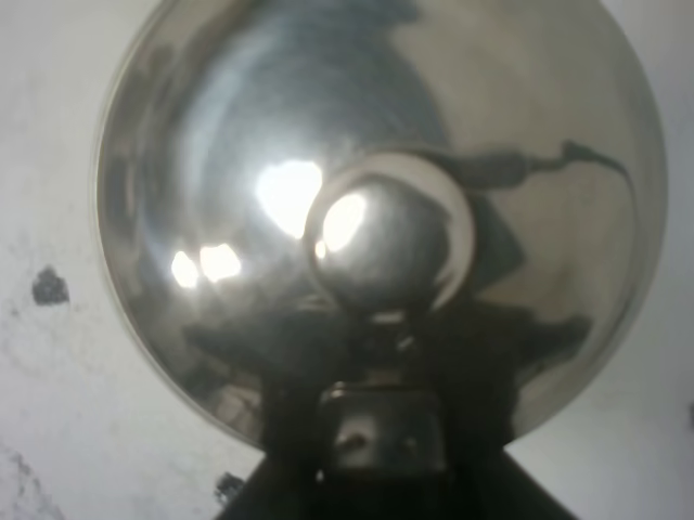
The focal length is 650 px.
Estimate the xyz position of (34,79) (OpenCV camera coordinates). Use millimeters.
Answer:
(-89, -53, 190)

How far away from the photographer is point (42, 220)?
19.2 centimetres

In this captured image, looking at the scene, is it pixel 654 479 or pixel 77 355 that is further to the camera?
pixel 654 479

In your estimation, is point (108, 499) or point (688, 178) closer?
point (108, 499)

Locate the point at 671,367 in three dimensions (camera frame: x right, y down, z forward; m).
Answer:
(0.113, 0.036, 0.229)

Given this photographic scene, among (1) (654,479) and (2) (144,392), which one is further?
(1) (654,479)

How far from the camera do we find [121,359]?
0.20 m

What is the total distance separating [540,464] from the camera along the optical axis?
22.2 centimetres

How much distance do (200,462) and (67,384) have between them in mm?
46

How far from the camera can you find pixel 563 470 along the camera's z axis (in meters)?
0.22

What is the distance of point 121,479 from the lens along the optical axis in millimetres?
199

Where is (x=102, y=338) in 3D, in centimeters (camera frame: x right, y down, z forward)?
(-7.2, 2.2, 19.6)

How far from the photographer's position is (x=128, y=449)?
0.20 metres

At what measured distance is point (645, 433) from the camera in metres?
0.23

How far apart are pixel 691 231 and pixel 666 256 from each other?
13mm

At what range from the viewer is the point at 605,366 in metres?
0.22

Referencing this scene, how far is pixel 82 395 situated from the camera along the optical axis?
0.20 m

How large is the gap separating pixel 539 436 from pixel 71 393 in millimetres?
150

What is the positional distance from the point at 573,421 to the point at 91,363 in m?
0.16

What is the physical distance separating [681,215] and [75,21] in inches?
8.04
